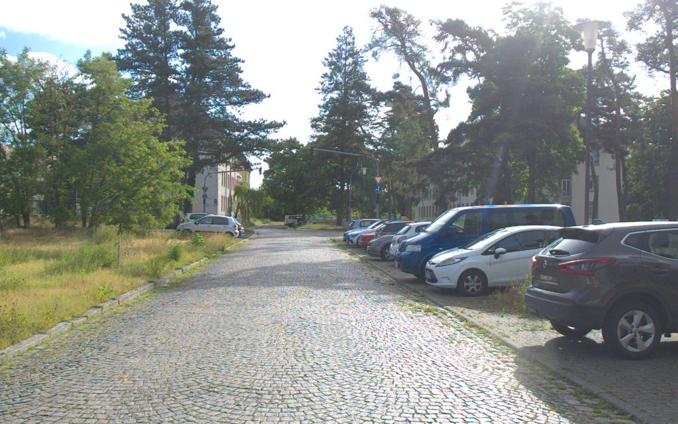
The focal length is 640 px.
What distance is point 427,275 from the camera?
48.8 ft

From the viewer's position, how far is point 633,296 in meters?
7.95

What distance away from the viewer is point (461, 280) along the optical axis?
14126 mm

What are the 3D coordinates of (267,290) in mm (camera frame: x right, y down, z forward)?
(-1493, 1562, 13409)

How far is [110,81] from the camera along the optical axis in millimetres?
36372

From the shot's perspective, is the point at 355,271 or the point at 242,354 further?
the point at 355,271

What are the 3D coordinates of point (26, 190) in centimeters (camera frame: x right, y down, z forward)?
(-1700, -110, 3477)

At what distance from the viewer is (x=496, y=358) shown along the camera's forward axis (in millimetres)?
7571

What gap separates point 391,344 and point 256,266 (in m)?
12.8

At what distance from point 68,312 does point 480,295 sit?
8.46 meters

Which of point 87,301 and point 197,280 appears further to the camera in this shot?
point 197,280

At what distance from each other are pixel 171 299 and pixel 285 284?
10.3 feet

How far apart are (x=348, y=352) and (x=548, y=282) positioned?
10.1 feet

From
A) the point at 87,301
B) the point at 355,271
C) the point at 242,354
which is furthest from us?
the point at 355,271

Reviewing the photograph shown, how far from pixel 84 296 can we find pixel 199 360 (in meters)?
5.52

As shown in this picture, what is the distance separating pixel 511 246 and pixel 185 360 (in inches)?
426

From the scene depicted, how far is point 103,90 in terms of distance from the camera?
35200mm

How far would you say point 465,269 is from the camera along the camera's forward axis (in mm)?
14094

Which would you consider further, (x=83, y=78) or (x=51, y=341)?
(x=83, y=78)

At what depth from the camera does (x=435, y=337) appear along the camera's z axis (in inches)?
345

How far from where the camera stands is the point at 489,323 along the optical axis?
10107mm

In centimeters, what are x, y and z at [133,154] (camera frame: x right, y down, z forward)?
(-1125, -301, 3512)

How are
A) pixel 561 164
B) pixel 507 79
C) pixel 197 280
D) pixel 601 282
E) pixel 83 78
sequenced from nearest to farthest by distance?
pixel 601 282 < pixel 197 280 < pixel 83 78 < pixel 507 79 < pixel 561 164
